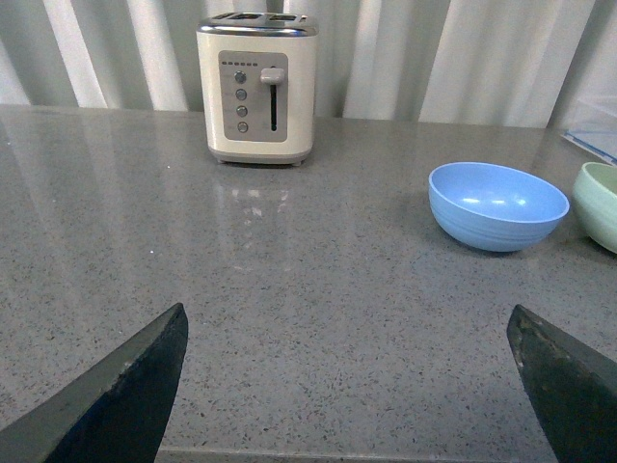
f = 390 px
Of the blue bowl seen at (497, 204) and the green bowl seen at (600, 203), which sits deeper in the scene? The blue bowl.
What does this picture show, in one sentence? It shows a speckled grey tabletop with a toaster at the back and a blue bowl and a green bowl on the right, seen between two dark gripper fingers.
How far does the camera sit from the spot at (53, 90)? ~0.794 m.
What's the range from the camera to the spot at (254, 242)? ~0.395 m.
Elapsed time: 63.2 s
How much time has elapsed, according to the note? 63.2 seconds
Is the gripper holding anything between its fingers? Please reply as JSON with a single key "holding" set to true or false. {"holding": false}
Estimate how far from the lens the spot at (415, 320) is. ~0.308 m.
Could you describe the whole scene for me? A cream and silver toaster stands at the back of a speckled grey surface, in front of a pale curtain. A blue bowl sits to the right, with a pale green bowl partly cut off at the edge of the view. Two dark gripper fingers reach in from the lower corners.
